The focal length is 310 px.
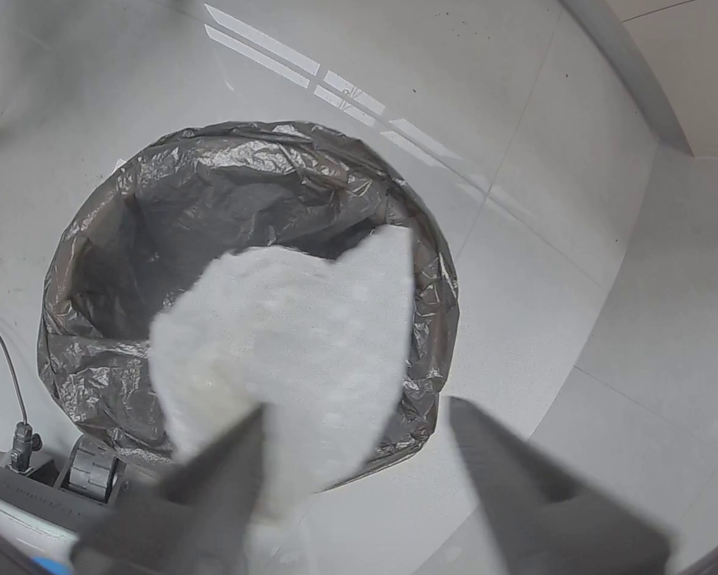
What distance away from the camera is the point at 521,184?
0.475 metres

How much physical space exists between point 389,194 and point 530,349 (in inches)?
23.08

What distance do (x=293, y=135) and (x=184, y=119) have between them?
0.284 metres

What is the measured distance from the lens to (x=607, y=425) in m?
0.541

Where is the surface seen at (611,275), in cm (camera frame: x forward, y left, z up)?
(62.3, -60.1, 1.0)

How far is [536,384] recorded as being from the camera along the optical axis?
640 millimetres

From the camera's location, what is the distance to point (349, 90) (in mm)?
357

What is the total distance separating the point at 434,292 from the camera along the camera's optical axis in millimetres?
183

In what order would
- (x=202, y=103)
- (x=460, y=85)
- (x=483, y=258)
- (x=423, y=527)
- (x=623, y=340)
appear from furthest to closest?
(x=423, y=527), (x=623, y=340), (x=483, y=258), (x=460, y=85), (x=202, y=103)

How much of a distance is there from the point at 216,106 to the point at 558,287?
672mm

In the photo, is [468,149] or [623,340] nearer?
[468,149]

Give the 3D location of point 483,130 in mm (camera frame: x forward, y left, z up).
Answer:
(427, -197, 240)

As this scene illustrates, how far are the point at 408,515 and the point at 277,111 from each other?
0.843 metres

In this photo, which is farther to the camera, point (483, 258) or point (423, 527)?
point (423, 527)

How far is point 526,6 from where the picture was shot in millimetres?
379

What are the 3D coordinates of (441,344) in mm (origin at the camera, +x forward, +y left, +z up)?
(193, -52, -36)

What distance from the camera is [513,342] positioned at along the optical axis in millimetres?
575

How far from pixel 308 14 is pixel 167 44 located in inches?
7.34

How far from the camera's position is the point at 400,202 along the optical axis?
0.507 feet

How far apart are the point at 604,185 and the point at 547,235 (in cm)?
21.3

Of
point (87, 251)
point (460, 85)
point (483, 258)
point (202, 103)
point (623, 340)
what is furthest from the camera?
point (623, 340)

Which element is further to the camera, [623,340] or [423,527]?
[423,527]

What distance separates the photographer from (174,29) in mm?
270
